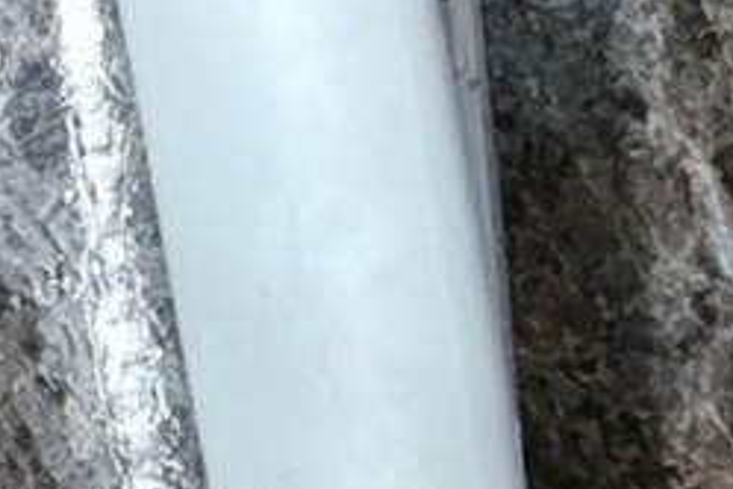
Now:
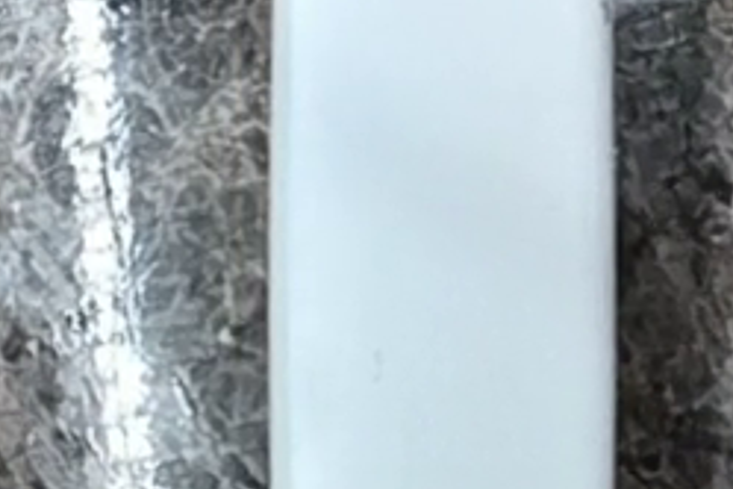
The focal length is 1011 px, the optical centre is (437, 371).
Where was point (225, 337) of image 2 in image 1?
hidden
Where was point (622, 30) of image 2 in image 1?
out of view
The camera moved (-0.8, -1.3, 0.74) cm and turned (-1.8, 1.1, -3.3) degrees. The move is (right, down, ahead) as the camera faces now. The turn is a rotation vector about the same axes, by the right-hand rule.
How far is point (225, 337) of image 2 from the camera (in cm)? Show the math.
Match in image 1: hidden, so can't triangulate
Depth ~ 11.0 cm
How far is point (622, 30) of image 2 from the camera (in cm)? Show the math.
Match in image 1: out of view, so can't triangulate
Depth ~ 10.4 cm
